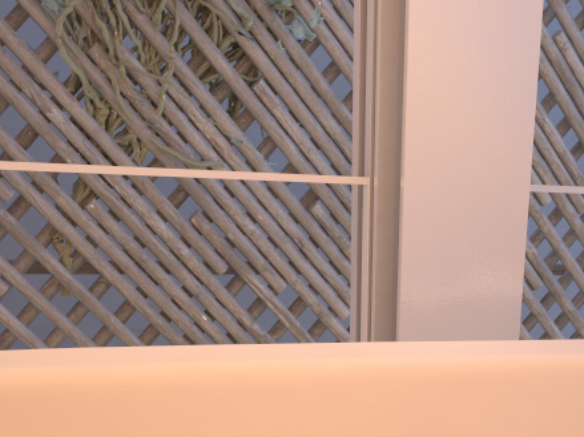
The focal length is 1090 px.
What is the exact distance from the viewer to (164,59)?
2.79 meters

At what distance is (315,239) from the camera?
2.93 meters

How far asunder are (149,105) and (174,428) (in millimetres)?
2023

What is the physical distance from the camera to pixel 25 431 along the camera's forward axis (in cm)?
76

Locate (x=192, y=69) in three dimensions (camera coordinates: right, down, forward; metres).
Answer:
(-0.22, -0.30, 2.86)

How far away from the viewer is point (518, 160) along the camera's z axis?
1.28 metres

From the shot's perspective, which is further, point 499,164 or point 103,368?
point 499,164

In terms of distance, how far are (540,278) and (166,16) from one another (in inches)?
46.2

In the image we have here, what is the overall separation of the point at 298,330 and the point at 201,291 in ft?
0.88

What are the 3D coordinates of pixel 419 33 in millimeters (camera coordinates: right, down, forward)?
(130, -170, 1247)

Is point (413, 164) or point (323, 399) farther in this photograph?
point (413, 164)

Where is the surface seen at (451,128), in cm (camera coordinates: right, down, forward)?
(17, -9, 126)

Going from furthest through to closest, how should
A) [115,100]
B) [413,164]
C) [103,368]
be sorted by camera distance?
[115,100], [413,164], [103,368]

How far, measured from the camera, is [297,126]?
9.53 ft

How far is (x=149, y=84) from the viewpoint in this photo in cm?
276

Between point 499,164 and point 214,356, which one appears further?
point 499,164

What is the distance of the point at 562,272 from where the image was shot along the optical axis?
3354 mm

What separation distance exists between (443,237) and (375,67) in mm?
197

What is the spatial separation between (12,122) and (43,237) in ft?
4.65

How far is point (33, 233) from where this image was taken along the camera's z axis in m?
4.08

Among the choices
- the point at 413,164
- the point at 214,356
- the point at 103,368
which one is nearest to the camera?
the point at 103,368

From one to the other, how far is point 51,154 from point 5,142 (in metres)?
1.47

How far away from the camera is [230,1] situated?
271cm
